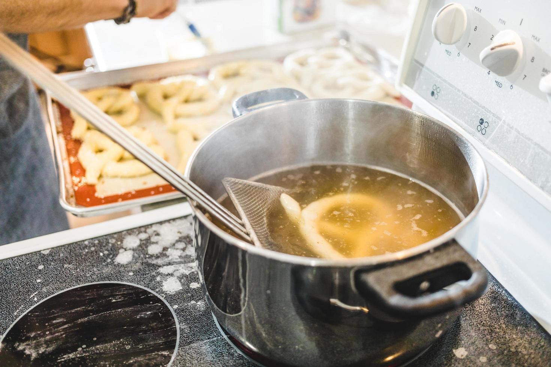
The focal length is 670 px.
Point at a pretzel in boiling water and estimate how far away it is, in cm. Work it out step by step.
Position in the image: (317, 225)
Endpoints: (291, 219), (394, 225)
Size in the image = √((394 − 291)² + (225 − 219)²) = 103 px
Real size ≈ 9.5 cm
Depth = focal length × real size / size in the image = 670 × 9.5 / 103 = 61.8 cm
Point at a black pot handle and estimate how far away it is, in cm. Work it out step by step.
Position in the image: (424, 282)
Endpoints: (360, 294), (486, 273)
Size in the image = √((486 − 360)² + (294 − 273)²) = 128 px
Real size ≈ 8.6 cm
Depth = focal length × real size / size in the image = 670 × 8.6 / 128 = 45.0 cm
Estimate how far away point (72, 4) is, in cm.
79.6
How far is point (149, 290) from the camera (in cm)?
60.5
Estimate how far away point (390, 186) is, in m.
0.660
